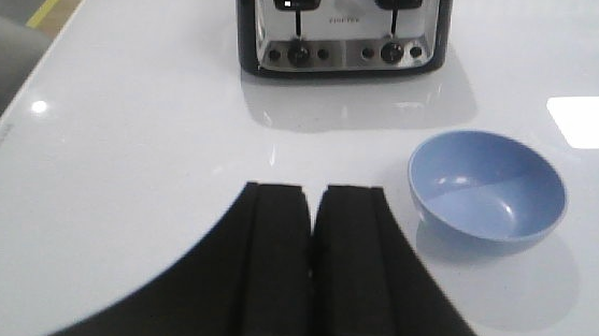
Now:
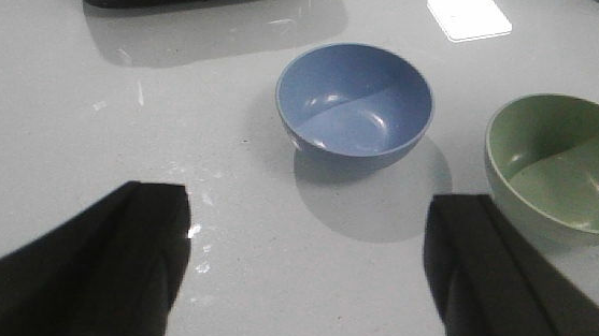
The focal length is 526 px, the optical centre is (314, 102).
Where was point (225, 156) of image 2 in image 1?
hidden
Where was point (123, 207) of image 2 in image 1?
on the gripper
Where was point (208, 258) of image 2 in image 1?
hidden
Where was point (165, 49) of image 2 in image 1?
[306, 118]
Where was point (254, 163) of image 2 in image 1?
hidden
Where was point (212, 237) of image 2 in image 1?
hidden
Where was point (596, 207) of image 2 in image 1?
out of view
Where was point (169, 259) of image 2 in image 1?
on the gripper
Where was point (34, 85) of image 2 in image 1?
[196, 136]
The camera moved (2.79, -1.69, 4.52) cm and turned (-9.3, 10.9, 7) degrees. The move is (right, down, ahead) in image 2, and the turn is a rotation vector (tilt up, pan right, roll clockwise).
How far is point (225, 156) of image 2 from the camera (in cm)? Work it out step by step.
In image 1: hidden, so can't triangulate
Depth ≈ 47.0 cm
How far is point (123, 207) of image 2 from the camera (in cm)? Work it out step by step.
In image 1: it moves with the camera, so can't triangulate
Depth ≈ 10.1 cm
